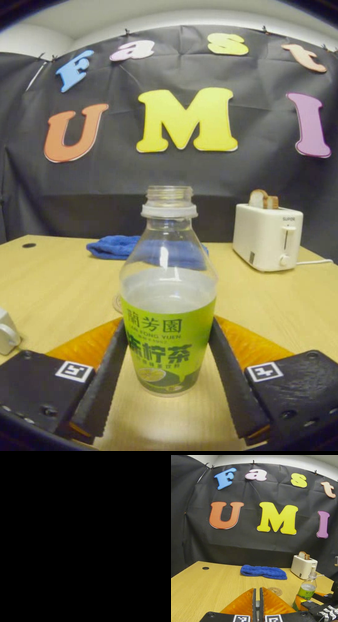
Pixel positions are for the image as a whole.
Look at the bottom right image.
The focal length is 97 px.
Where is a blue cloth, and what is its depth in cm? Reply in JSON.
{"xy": [263, 572], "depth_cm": 63.6}
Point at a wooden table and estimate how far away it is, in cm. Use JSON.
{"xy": [198, 586], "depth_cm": 38.9}
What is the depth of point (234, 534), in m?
0.769
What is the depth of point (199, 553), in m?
0.771
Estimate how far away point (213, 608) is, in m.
0.270
